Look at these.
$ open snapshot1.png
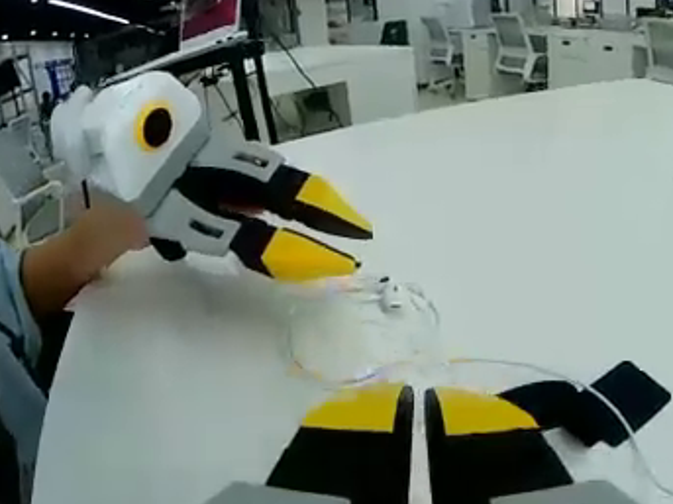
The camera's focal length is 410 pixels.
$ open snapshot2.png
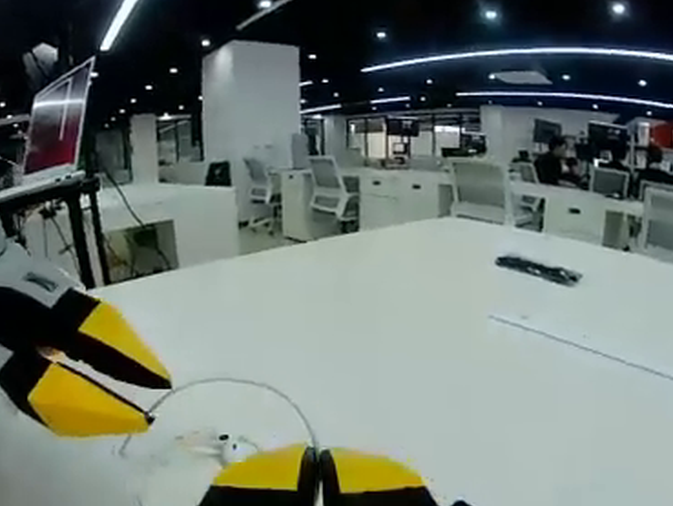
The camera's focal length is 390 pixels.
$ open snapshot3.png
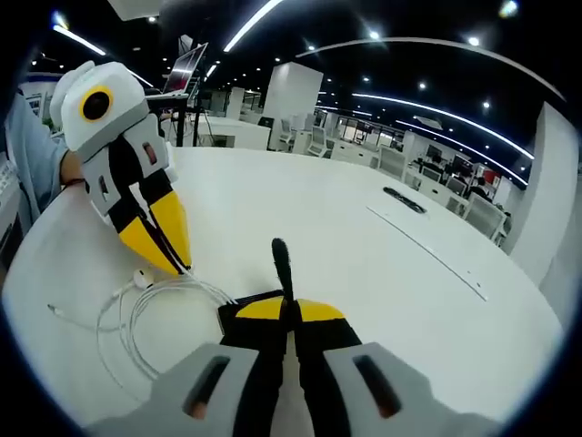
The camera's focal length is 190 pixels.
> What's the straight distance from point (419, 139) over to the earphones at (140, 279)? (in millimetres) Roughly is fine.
6327 mm.
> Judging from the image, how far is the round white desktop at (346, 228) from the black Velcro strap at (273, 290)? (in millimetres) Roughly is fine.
159 mm.
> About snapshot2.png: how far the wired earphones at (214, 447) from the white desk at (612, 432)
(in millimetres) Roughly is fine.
306 mm.
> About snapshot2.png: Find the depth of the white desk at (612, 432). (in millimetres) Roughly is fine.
227 mm.
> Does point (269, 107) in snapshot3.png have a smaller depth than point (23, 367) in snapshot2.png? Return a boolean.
False
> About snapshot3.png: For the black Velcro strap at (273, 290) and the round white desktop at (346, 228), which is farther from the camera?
The round white desktop.
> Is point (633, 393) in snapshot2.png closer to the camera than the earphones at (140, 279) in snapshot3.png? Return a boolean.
False
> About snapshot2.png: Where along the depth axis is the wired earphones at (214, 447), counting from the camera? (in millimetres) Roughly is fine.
228 mm.
